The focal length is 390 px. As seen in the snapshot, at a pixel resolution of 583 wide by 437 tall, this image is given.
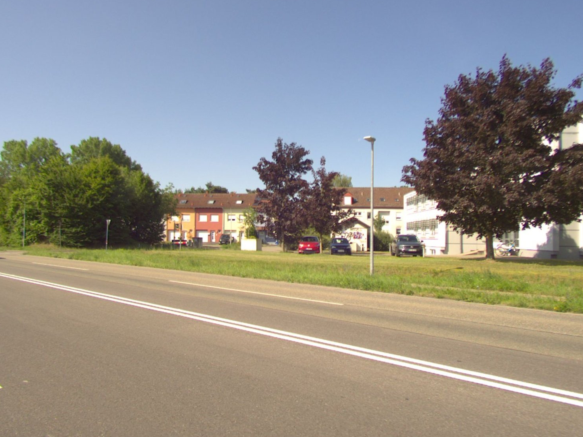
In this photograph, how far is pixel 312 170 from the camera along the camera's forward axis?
2923cm

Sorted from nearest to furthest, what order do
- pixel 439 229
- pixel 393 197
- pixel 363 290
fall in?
pixel 363 290 < pixel 439 229 < pixel 393 197

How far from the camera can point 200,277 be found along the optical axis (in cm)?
1491

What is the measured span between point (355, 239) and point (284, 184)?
1237 cm

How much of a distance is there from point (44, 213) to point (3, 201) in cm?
1040

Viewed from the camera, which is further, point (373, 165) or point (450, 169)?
point (450, 169)

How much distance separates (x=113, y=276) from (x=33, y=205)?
33.2 m

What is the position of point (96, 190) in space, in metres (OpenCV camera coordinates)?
(-19.95, -2.80, 39.03)

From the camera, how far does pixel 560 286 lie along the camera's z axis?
12.9 m

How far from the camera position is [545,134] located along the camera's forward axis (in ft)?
66.3

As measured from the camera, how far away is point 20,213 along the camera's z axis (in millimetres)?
40917

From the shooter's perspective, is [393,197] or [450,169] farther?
[393,197]

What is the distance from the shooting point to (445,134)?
2326 centimetres

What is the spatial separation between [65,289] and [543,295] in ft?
39.3

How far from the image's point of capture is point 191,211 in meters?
73.3

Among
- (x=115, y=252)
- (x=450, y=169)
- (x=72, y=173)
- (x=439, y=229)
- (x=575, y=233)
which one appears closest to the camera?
(x=450, y=169)

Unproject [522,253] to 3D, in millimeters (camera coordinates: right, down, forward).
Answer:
(18131, 2660, 32370)

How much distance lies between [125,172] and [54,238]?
41.1ft

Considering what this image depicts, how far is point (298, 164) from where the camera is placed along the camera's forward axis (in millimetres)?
34952

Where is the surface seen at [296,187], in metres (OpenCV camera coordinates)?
(0.39, -2.54, 33.73)

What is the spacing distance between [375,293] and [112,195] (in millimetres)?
36437

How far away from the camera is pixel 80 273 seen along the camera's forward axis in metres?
14.9

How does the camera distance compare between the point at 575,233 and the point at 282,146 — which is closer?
the point at 575,233
